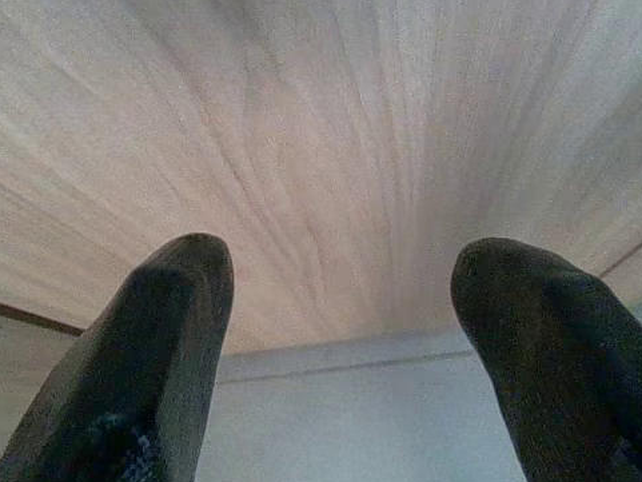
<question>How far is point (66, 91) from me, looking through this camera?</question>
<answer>0.154 m</answer>
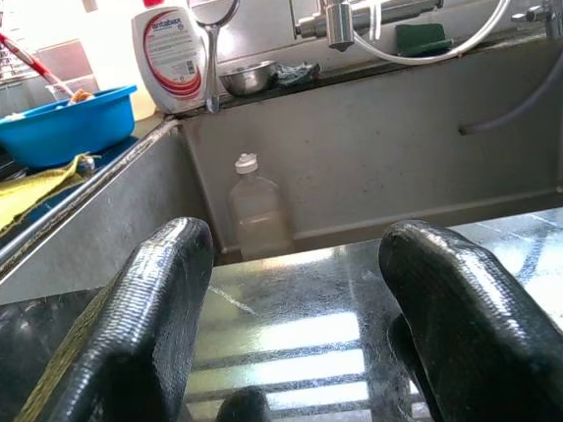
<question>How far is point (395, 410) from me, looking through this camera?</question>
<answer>0.083 m</answer>
